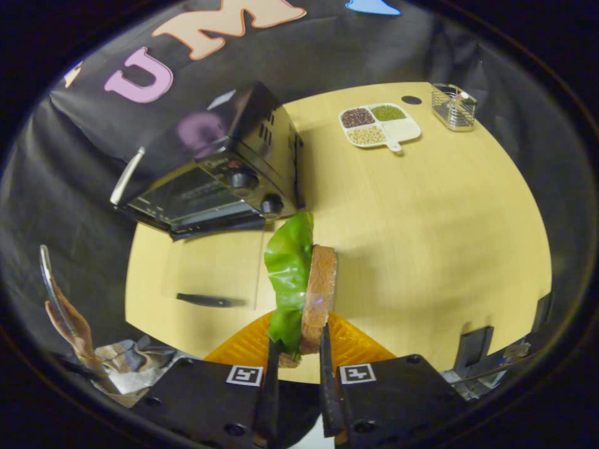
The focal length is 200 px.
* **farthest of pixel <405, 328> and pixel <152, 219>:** pixel <152, 219>
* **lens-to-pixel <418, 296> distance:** 24.0 centimeters
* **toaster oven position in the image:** <221, 168>
